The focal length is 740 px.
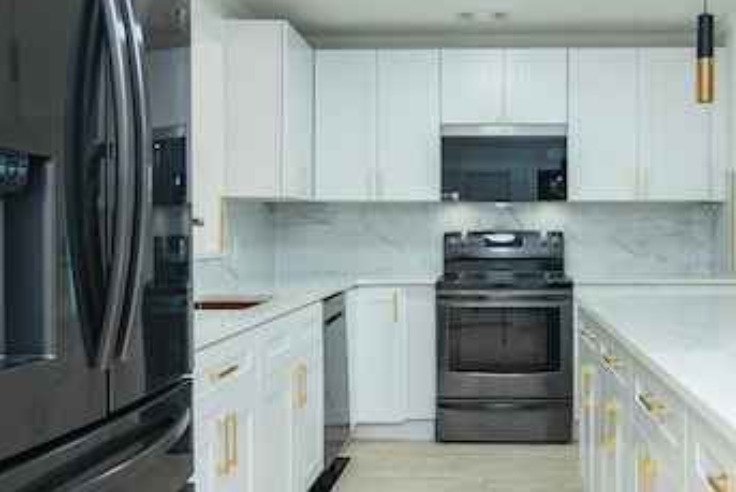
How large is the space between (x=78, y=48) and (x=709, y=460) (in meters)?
1.21

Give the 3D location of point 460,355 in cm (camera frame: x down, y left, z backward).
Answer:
(60, -52, -407)

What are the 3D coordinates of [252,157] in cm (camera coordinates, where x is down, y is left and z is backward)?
(-45, 57, -391)

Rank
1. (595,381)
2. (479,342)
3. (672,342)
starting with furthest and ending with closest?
1. (479,342)
2. (595,381)
3. (672,342)

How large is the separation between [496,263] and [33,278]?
3660 mm

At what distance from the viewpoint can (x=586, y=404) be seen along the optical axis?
2791 mm

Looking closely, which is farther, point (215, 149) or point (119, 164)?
point (215, 149)

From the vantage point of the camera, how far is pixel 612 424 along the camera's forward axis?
219 cm

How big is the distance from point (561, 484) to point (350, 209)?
2171 mm

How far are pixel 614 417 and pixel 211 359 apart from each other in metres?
1.17

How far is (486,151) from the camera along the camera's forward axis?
421cm

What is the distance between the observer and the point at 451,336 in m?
4.06

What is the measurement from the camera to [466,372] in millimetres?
4060

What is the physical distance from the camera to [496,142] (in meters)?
4.20

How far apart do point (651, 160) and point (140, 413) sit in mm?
3495

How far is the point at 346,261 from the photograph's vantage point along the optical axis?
4754mm

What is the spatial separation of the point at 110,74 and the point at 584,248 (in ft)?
12.3

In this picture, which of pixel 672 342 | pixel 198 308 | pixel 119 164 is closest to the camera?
pixel 119 164

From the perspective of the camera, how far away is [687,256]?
14.5 feet

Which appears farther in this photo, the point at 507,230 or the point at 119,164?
the point at 507,230

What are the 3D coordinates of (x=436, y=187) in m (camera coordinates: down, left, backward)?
(-0.34, -0.41, -4.33)

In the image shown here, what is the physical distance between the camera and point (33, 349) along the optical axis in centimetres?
111

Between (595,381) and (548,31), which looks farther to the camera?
(548,31)
